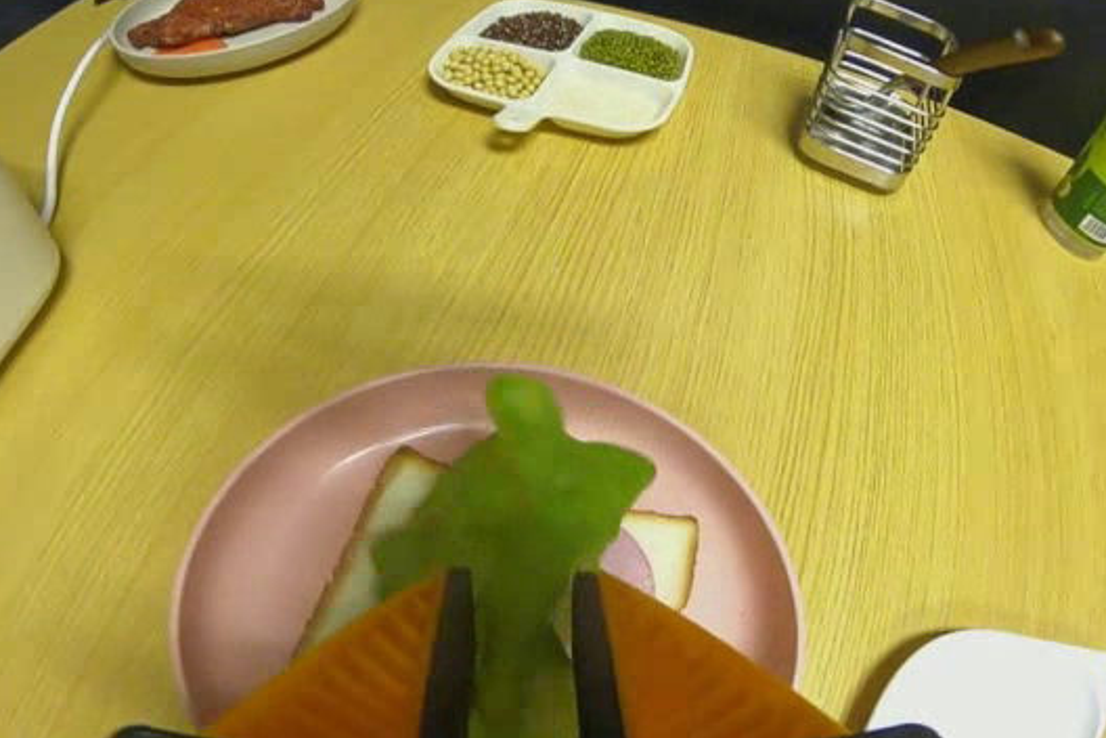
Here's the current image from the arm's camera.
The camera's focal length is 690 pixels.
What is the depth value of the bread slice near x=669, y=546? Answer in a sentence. I'd estimate 218 millimeters.
